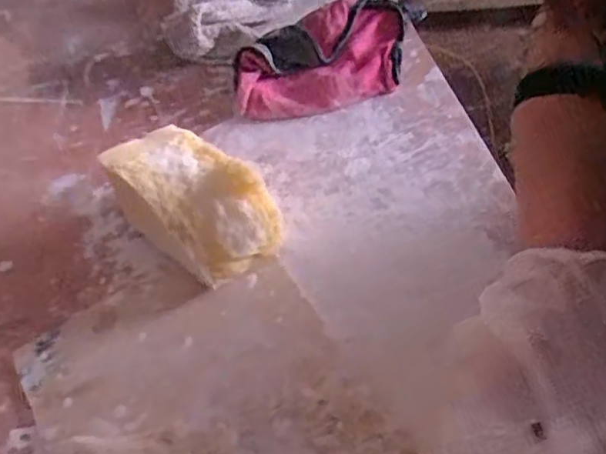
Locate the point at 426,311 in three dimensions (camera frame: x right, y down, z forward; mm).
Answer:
(104, 71, 499)

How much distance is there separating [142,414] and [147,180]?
18.5cm

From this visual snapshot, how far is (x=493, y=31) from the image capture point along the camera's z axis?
1.493 metres

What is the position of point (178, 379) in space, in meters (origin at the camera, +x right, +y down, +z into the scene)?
(-0.098, 0.121, 0.485)

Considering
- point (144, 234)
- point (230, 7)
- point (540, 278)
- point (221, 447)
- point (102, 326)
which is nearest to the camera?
point (540, 278)

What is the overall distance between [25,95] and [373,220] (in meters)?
0.443

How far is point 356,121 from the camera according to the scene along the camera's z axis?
63.5cm

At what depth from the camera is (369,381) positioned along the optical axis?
0.464 metres

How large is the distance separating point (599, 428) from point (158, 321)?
0.367 m

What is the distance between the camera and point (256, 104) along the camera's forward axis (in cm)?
63.8

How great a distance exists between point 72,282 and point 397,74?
392 mm

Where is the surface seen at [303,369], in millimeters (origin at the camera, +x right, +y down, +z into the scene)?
(1, 113, 477)

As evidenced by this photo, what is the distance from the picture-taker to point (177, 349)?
0.504 meters

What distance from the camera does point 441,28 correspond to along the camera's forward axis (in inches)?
58.33

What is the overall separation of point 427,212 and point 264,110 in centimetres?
20.9

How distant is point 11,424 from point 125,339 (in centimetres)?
10.3

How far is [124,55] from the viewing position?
29.23 inches

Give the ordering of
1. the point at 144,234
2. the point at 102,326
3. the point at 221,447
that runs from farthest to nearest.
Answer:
the point at 144,234
the point at 102,326
the point at 221,447

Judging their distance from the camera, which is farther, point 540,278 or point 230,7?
point 230,7

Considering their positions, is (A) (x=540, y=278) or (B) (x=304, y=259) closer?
(A) (x=540, y=278)

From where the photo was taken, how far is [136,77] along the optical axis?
2.360 ft

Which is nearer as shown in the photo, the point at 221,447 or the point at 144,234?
the point at 221,447

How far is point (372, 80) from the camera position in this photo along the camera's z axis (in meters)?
0.648
